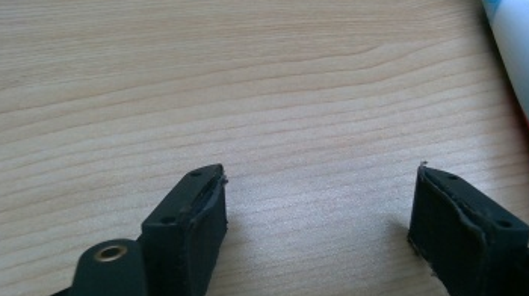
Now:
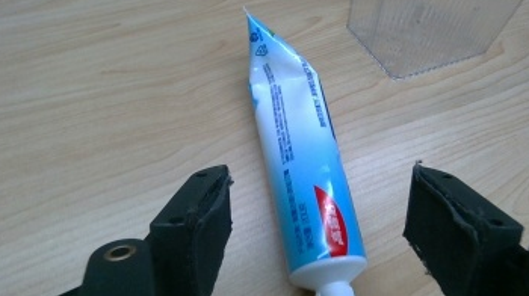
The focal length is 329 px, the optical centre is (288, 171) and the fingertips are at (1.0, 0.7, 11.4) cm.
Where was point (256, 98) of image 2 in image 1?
out of view
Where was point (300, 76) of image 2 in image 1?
out of view
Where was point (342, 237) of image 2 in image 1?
out of view
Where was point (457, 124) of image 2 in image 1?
out of view
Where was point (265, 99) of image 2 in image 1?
out of view
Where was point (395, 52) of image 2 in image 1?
out of view
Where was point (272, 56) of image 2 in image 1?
out of view
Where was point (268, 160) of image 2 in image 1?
[523, 75]
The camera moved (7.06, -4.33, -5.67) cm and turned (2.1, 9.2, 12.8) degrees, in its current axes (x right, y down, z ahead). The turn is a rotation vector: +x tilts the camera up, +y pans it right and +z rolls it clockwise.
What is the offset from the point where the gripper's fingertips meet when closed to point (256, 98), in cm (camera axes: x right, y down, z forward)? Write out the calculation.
Same point in image 1: out of view, so can't triangulate
Estimated depth ≈ 21.1 cm
Right of the camera = (x − centre x) × depth / focal length = (256 − 288) × 21.1 / 329 = -2.1 cm
Down from the camera = (y − centre y) × depth / focal length = (98 − 171) × 21.1 / 329 = -4.7 cm
Offset = (right, down, depth) − fingertips = (-2.1, -4.7, 21.1) − (1.0, 0.7, 11.4) = (-3.1, -5.4, 9.7) cm
Between the fingers? no
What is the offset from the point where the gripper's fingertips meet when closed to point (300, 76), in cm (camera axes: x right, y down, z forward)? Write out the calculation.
Same point in image 1: out of view, so can't triangulate
Estimated depth ≈ 20.8 cm
Right of the camera = (x − centre x) × depth / focal length = (300 − 288) × 20.8 / 329 = 0.8 cm
Down from the camera = (y − centre y) × depth / focal length = (76 − 171) × 20.8 / 329 = -6.0 cm
Offset = (right, down, depth) − fingertips = (0.8, -6.0, 20.8) − (1.0, 0.7, 11.4) = (-0.2, -6.7, 9.4) cm
Between the fingers? no
